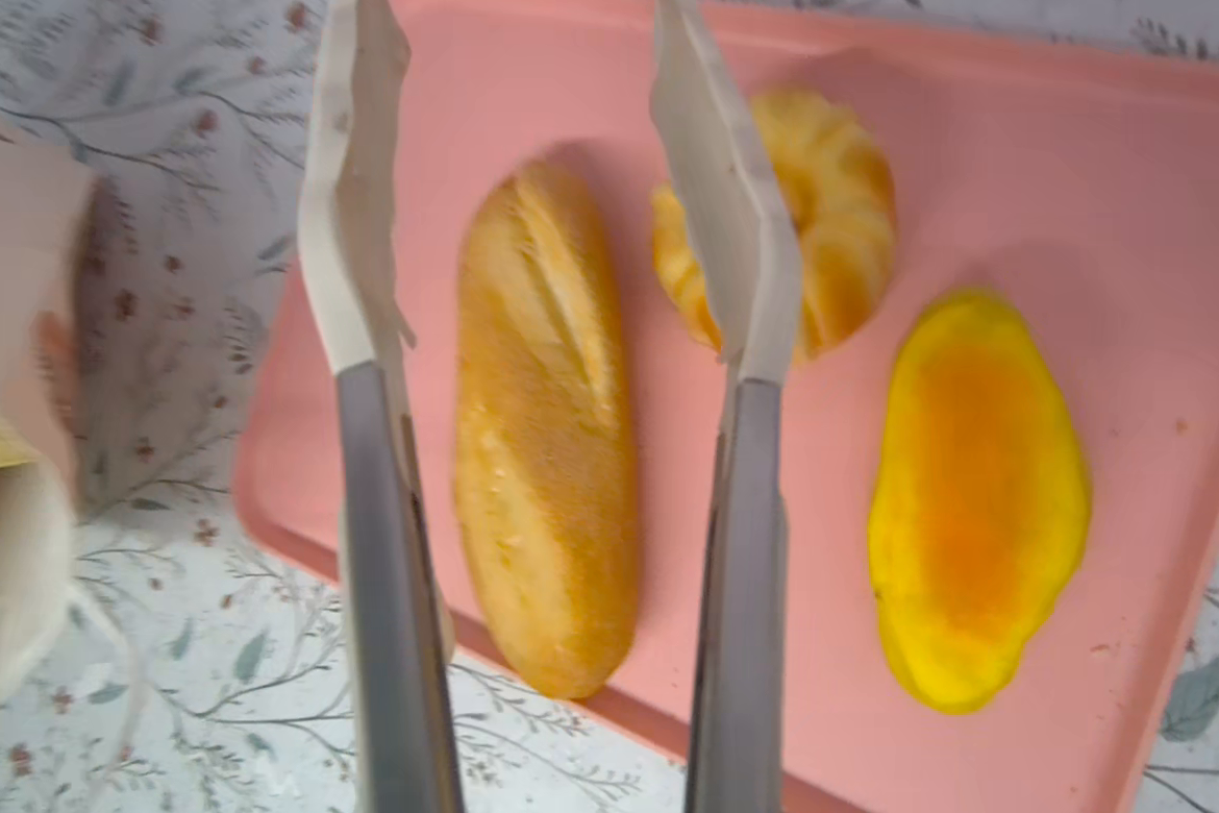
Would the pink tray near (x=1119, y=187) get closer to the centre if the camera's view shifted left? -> No
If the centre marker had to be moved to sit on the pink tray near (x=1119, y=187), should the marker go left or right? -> Right
